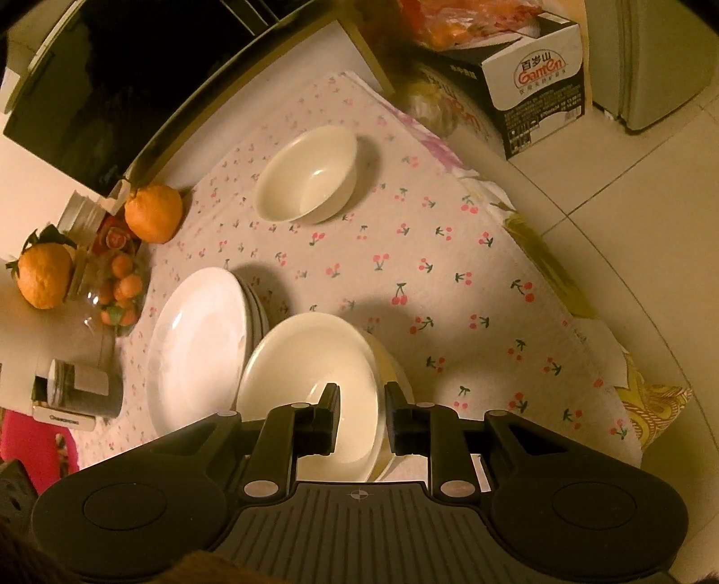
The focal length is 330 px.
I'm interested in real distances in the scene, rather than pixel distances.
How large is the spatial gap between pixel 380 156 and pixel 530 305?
0.197 metres

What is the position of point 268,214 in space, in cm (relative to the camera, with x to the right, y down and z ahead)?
(-8.5, -8.8, 29.2)

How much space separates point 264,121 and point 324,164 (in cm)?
22.5

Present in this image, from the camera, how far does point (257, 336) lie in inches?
9.58

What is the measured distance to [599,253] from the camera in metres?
0.448

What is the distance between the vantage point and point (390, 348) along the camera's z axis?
233 millimetres

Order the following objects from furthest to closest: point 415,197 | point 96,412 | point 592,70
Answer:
point 592,70, point 96,412, point 415,197

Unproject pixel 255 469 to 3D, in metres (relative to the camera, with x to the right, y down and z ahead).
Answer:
(-0.022, 0.033, 0.061)

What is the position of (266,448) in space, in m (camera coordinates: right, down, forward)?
(-0.021, 0.031, 0.070)

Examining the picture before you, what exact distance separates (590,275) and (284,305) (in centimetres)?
46.8

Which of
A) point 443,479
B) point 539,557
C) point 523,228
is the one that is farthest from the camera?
point 523,228

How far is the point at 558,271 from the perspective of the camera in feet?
0.643

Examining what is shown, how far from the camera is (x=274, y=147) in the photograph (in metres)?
0.399

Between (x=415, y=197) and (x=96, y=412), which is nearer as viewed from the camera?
(x=415, y=197)

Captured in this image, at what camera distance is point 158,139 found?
427 mm

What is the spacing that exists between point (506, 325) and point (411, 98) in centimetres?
59.3

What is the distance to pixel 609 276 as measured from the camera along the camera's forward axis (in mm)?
432

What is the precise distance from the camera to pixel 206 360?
29.9 centimetres

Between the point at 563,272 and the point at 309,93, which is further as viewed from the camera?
the point at 309,93

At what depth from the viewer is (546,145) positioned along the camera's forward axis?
0.543 meters

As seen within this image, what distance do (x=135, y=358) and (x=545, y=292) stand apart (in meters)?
0.498

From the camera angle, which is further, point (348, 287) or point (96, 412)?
point (96, 412)

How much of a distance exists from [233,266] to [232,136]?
0.264 meters
